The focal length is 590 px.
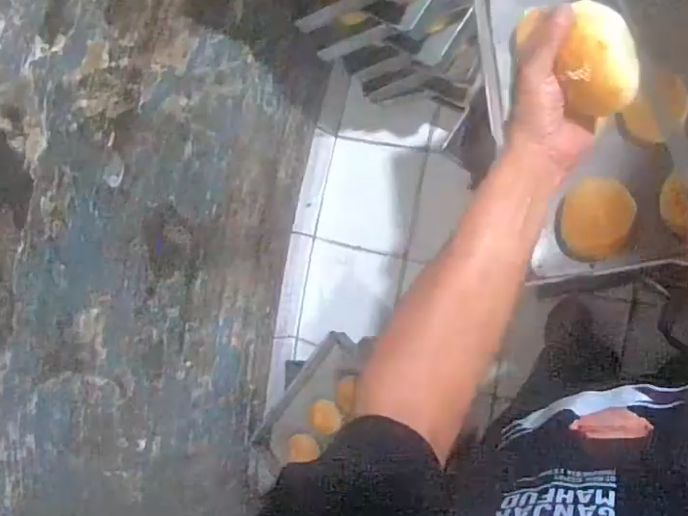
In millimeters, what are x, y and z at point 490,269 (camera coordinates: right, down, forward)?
(111, 9, 440)

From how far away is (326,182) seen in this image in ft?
5.606

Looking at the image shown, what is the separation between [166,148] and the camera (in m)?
1.213

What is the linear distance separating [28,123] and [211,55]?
0.502 meters

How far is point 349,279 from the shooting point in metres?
1.686

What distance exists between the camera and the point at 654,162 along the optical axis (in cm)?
63.4

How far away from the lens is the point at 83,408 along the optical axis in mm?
1112

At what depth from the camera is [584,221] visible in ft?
2.203

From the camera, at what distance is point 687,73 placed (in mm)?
648

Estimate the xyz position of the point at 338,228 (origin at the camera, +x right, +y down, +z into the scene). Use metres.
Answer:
(-0.014, -0.082, 1.709)

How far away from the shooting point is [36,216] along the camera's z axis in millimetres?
960

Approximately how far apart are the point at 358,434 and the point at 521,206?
215 mm

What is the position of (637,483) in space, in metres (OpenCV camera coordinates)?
(0.160, 0.141, 0.304)

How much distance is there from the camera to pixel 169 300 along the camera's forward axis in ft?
4.266
